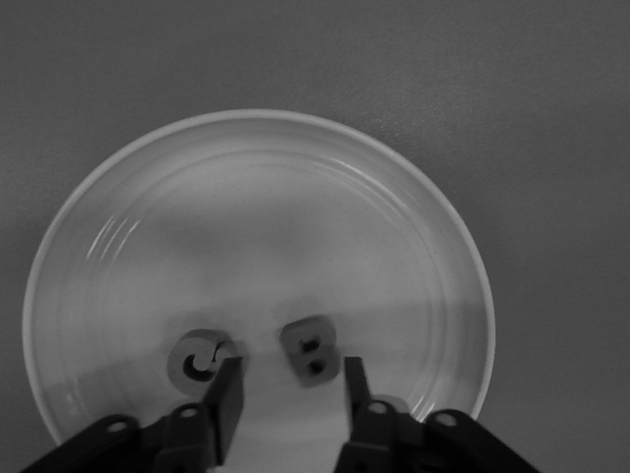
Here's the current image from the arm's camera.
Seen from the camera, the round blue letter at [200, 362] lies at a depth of 0.178m.
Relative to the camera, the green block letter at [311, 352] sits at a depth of 0.175m.
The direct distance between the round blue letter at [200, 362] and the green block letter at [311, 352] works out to 0.053m.
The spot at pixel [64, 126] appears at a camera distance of 0.166m.
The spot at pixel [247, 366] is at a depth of 0.183m.
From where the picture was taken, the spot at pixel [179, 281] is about 0.175m away.
